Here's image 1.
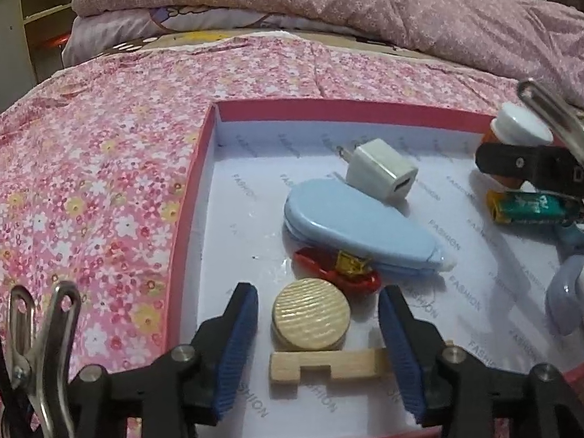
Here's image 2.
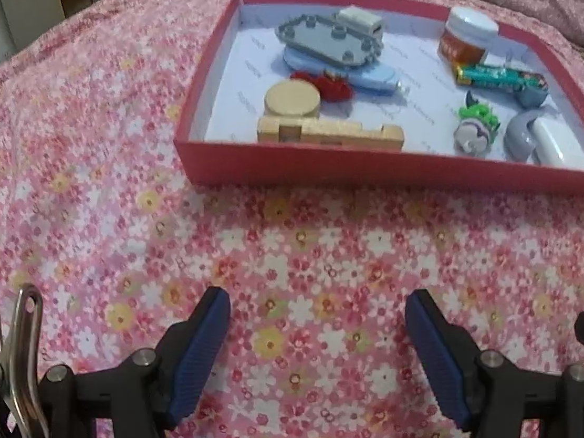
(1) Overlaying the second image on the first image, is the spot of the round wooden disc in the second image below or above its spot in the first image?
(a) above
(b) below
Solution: a
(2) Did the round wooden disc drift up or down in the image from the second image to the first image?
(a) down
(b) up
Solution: a
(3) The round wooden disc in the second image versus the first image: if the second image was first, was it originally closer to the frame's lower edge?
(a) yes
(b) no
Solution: b
